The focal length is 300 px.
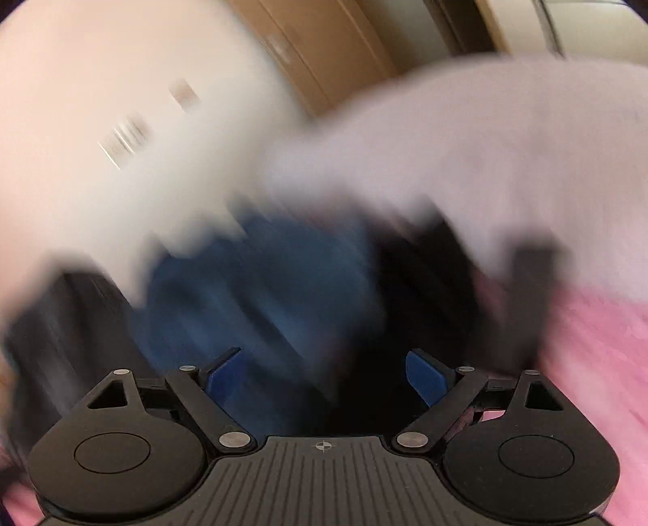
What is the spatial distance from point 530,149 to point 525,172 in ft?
0.126

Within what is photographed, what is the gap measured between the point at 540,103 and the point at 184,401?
49.4 centimetres

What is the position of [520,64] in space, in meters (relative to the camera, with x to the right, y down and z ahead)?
(0.369, -0.396, 0.338)

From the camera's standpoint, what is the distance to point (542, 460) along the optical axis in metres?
0.040

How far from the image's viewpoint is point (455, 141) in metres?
0.341

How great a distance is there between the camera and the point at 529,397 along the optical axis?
0.225 feet

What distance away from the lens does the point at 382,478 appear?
0.146 feet

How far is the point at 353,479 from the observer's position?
0.146 feet

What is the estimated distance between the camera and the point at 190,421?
65 mm

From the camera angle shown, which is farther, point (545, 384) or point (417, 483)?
point (545, 384)

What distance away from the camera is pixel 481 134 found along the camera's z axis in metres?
0.320

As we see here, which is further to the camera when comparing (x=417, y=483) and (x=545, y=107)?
(x=545, y=107)

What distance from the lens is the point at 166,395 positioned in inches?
3.12

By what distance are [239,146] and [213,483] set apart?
1.488m

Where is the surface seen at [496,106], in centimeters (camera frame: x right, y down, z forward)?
(26.3, -25.8, 32.4)

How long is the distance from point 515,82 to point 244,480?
0.561m

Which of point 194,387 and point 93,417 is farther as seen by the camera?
point 194,387
